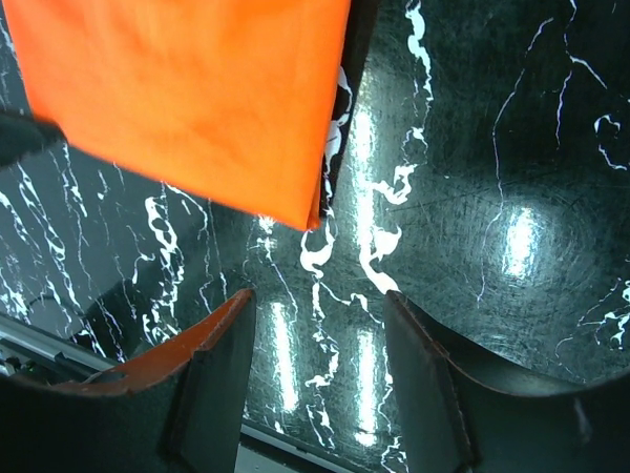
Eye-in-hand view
Looking through the camera, the surface at (187, 348) is about 90 millimeters away.
Looking at the surface at (261, 99) and the surface at (395, 7), the one further back is the surface at (261, 99).
Checking the surface at (296, 313) against the surface at (92, 300), the farther from the camera turns out to be the surface at (92, 300).
The surface at (395, 7) and the surface at (92, 300) are 377 millimeters apart.
The z-distance from the camera to the surface at (621, 349) is 184 millimeters.
The estimated depth of the surface at (183, 19) from the camera is 199 millimeters.
